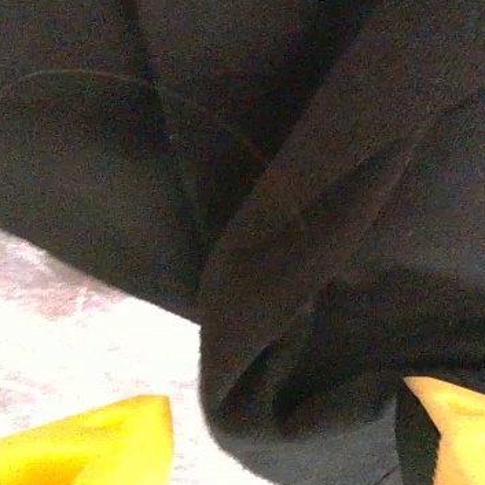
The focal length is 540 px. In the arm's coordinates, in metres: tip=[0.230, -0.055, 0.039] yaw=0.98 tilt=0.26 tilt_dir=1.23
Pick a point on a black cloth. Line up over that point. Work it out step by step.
Black cloth: at (465, 51)
Spot straight below the gripper: (263, 352)
Error right in the image: about 0.039 m
Error up in the image: about 0.055 m
Image right, in the arm's axes = (cos(yaw), sin(yaw)) = (cos(0.98), sin(0.98)) = (0.557, 0.830)
Image up, in the arm's axes = (-sin(yaw), cos(yaw)) = (-0.830, 0.557)
Move = error right * image right + error up * image up = 0.039 * (0.557, 0.830) + 0.055 * (-0.830, 0.557) = (-0.024, 0.063) m
New position = tip + move = (0.230, -0.055) + (-0.024, 0.063) = (0.206, 0.008) m
Distance to move = sqrt((-0.024)^2 + 0.063^2) = 0.067 m
Already lined up (within 0.02 m)? 0.067 >= 0.02, so no
